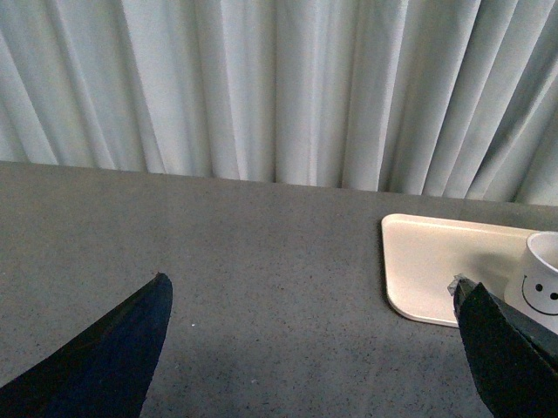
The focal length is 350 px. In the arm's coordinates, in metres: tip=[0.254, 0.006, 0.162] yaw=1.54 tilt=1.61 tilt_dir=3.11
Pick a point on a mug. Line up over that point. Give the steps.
Mug: at (532, 291)
Spot straight below the gripper: below the picture
Gap right in the picture ~ 0.273 m
Gap up in the picture ~ 0.210 m
Picture right, in the arm's axes = (cos(yaw), sin(yaw)) = (cos(1.54), sin(1.54)) = (0.031, 1.000)
Picture up, in the arm's axes = (-sin(yaw), cos(yaw)) = (-1.000, 0.031)
Move = gap right * picture right + gap up * picture up = 0.273 * (0.031, 1.000) + 0.210 * (-1.000, 0.031) = (-0.202, 0.280) m
Goal = tip + move = (0.254, 0.006) + (-0.202, 0.280) = (0.052, 0.286) m
Distance to move = sqrt((-0.202)**2 + 0.280**2) = 0.345 m
Lined up before moving (within 0.02 m)? 0.345 >= 0.02, so no
